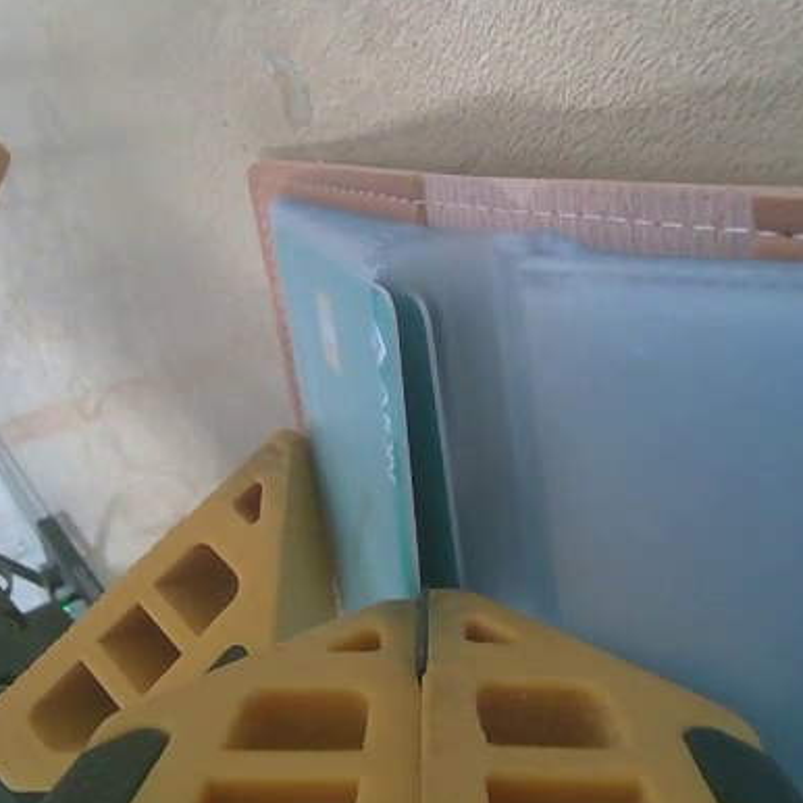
How far must the jaws travel forward to reach the level of the darker card located at (425, 448)?
2.0 centimetres
I'd like to know the vertical offset, gripper frame, from my fingers' line to the darker card located at (425, 448).
Up: 1.2 centimetres
